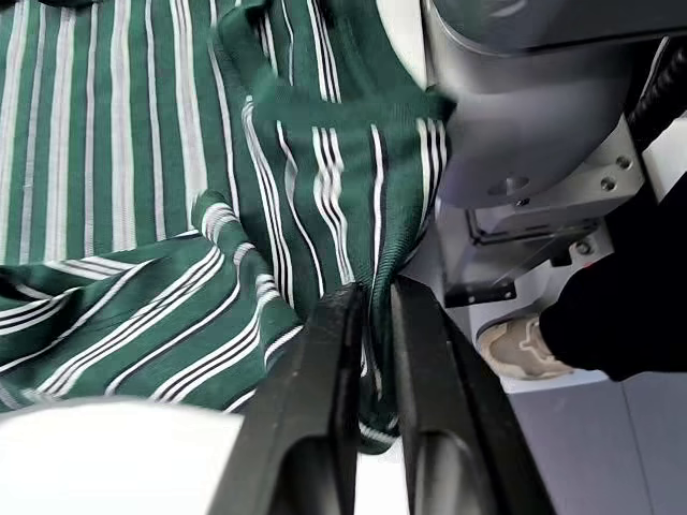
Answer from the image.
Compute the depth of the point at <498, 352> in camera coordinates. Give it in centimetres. 59.0 centimetres.
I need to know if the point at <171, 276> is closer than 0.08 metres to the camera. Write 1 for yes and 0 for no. 0
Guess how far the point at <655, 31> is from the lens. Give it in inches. 3.5 inches.
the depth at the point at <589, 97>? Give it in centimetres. 13.6 centimetres.
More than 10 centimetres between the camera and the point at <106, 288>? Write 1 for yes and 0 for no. 1
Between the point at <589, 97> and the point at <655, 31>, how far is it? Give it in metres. 0.050 metres.
